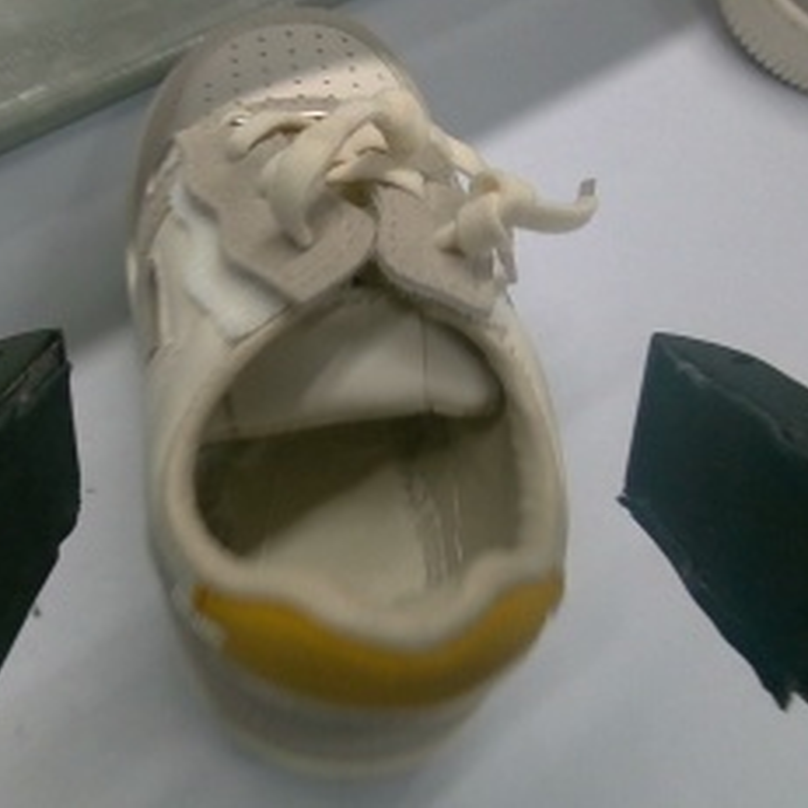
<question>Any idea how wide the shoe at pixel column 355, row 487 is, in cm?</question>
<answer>Something like 6.1 centimetres.</answer>
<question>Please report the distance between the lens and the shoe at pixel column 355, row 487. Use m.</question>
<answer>About 0.162 metres from the camera.</answer>
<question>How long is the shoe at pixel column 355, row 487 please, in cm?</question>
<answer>14.9 centimetres end to end.</answer>
